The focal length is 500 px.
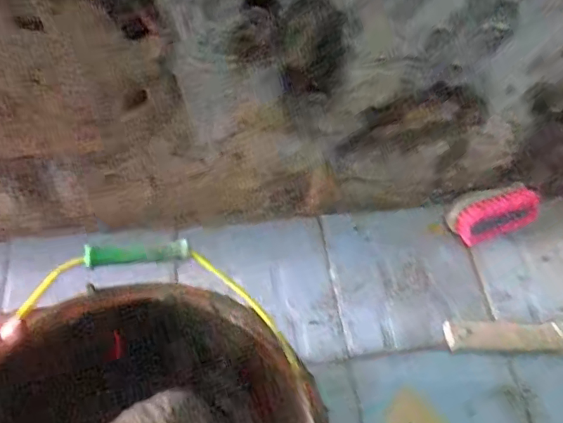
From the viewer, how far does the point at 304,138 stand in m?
0.573

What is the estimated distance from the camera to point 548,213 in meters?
0.714

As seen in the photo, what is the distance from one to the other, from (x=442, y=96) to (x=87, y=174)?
0.414m

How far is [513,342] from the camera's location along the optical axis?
1.982 ft

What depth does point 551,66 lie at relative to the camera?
1.791 ft

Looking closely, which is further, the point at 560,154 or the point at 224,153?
the point at 560,154

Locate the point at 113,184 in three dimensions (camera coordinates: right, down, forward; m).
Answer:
(-0.197, -0.032, 0.581)

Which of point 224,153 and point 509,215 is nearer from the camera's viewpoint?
point 224,153

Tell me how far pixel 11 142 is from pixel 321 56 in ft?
1.091

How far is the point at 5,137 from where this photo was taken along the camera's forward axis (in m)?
0.515

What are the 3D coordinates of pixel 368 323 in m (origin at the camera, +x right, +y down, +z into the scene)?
(0.110, 0.141, 0.627)

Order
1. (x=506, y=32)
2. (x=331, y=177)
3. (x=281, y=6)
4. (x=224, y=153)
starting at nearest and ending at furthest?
(x=281, y=6), (x=506, y=32), (x=224, y=153), (x=331, y=177)

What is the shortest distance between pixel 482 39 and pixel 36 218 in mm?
548

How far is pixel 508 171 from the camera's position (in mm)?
698

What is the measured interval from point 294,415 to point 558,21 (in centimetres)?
44.8

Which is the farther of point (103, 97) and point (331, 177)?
point (331, 177)

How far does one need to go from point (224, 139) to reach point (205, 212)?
0.431 feet

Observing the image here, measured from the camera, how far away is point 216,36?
0.445 metres

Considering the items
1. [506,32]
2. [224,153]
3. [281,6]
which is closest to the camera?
[281,6]

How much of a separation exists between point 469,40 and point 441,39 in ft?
0.108

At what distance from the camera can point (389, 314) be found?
63.7 centimetres

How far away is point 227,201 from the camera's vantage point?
2.103 ft

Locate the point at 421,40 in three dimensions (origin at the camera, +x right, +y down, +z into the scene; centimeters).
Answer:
(13.4, -16.3, 47.4)
